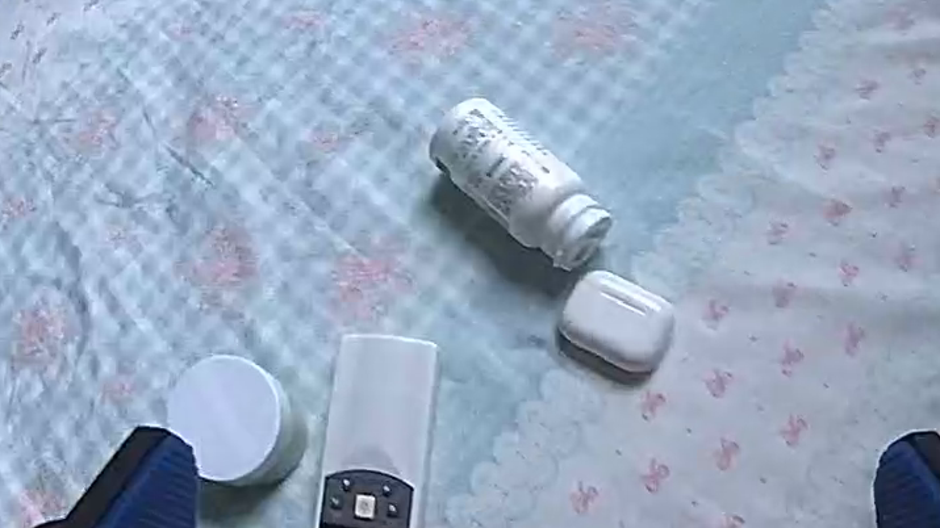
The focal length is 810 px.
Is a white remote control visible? Yes.
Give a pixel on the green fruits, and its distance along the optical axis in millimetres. I can't tell, because I don't see any green fruits.
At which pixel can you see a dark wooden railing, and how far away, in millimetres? I don't see the dark wooden railing anywhere in the frame.
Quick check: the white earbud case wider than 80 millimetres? No.
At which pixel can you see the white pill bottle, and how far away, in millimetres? (517, 180), 431 millimetres
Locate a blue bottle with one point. I can't find the blue bottle in this picture.
